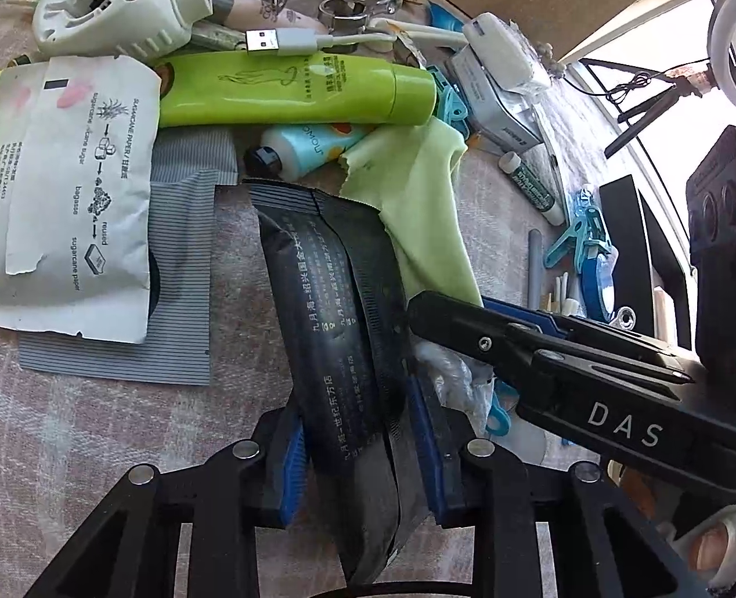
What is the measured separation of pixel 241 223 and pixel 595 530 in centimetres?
14.6

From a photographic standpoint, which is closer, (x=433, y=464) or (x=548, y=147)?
(x=433, y=464)

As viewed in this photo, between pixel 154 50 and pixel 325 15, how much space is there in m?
0.092

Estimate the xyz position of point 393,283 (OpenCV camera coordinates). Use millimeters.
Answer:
(9, -5, 128)

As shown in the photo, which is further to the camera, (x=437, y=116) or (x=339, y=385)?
(x=437, y=116)

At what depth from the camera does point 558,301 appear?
0.698 ft

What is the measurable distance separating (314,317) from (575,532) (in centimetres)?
8.5

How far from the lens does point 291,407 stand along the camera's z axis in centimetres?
10.0

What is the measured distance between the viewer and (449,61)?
201mm

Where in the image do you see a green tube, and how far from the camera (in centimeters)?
(290, 87), 11.7 centimeters

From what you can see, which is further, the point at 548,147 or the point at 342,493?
the point at 548,147

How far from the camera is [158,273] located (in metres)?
0.104

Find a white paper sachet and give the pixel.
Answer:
(64, 200)

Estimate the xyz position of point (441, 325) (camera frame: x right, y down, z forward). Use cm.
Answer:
(2.6, 1.0, 12.5)

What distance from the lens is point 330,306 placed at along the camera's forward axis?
0.329ft

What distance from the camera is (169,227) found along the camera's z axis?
0.104 metres

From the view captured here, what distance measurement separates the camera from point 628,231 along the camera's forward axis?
0.986 feet

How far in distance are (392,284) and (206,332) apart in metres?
0.067

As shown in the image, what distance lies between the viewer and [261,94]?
0.371ft

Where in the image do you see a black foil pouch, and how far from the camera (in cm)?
(337, 312), 10.2 cm
